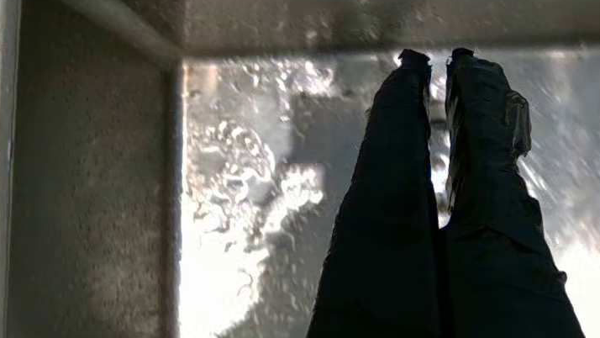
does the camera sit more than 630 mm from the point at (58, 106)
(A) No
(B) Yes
(A) No

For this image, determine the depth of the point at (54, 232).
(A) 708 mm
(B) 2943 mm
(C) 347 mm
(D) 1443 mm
(C) 347 mm

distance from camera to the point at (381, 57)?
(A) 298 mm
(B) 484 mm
(B) 484 mm

